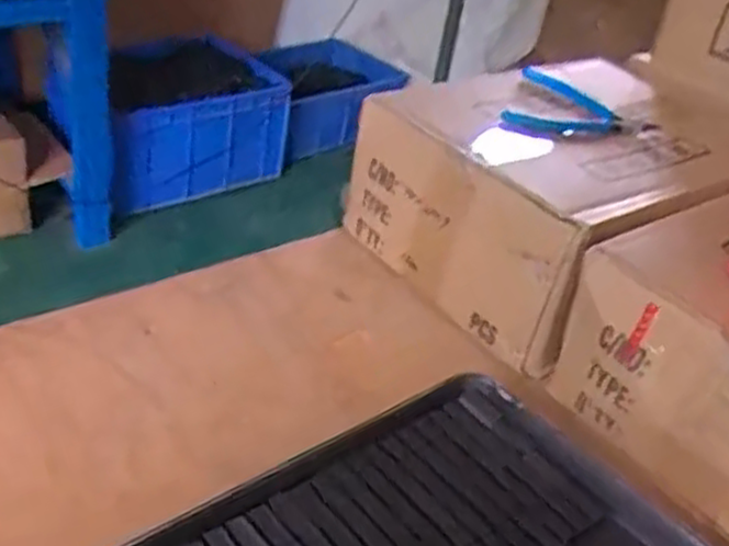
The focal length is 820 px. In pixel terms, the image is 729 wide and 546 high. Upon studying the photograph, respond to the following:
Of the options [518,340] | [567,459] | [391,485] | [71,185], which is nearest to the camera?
[391,485]

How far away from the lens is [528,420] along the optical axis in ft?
1.896

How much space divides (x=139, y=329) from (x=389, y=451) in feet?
0.736

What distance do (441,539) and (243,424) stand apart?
0.156 metres

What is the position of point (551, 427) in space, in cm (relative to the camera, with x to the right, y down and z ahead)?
(13.3, 11.0, 58.3)

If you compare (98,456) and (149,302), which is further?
(149,302)

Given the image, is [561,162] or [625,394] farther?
[561,162]

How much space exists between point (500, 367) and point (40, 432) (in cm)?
33.6

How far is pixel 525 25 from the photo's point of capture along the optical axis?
246.1cm

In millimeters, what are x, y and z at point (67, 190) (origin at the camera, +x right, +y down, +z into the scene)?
(-743, -207, 2042)

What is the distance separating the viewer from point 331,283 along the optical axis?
707 mm

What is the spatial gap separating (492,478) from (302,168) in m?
2.018

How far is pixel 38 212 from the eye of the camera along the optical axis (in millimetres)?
2001

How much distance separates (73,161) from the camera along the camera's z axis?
6.993 ft

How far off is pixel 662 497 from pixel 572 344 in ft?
0.391

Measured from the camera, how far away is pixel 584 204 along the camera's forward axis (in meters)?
0.622

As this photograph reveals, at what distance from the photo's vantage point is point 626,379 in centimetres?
55.9

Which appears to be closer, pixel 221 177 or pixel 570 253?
pixel 570 253

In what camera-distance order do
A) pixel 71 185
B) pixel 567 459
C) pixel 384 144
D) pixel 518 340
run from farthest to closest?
pixel 71 185, pixel 384 144, pixel 518 340, pixel 567 459

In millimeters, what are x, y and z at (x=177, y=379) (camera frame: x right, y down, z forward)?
(-133, 76, 579)

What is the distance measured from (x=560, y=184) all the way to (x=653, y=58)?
340mm

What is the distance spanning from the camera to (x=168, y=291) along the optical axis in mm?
675

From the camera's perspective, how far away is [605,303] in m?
0.555
